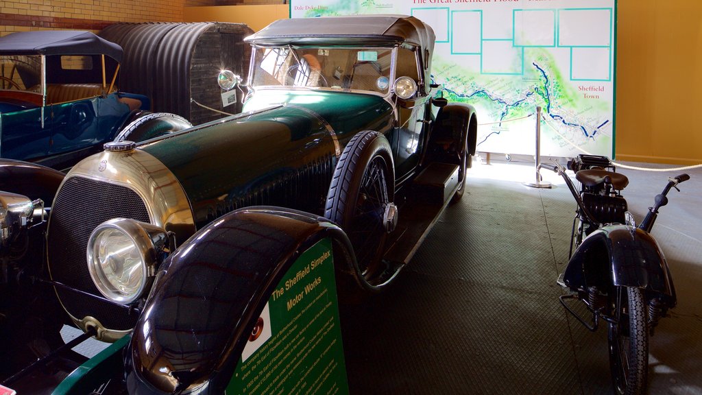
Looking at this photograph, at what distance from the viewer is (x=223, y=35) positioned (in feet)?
26.5

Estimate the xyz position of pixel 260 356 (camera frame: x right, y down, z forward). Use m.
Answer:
(-0.27, 0.48, 1.51)

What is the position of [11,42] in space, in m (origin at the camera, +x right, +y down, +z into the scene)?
(-3.81, -1.74, 5.57)

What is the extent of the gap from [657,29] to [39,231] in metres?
7.67

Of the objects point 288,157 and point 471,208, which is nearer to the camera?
point 288,157

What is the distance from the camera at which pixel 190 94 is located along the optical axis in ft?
24.8

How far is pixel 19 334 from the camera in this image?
2.11 m

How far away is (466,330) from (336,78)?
190 cm

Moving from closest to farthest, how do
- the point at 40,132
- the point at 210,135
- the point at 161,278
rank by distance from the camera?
the point at 161,278
the point at 210,135
the point at 40,132

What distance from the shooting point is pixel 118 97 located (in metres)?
5.91

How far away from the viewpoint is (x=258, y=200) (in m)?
2.36

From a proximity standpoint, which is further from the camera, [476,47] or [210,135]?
[476,47]

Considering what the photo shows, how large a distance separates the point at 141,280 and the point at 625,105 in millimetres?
7431

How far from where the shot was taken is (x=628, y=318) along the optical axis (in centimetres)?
226

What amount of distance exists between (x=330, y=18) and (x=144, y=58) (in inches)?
197

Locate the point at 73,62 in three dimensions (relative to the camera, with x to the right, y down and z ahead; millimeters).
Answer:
(-4695, -2275, 8398)

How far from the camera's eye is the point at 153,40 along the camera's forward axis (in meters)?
7.72

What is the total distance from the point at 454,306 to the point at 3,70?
19.0ft

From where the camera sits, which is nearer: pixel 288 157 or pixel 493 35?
pixel 288 157

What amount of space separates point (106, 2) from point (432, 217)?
801 cm

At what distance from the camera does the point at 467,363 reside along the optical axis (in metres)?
2.59

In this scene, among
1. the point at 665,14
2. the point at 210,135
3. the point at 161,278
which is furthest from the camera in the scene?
the point at 665,14

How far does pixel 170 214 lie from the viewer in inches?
75.2
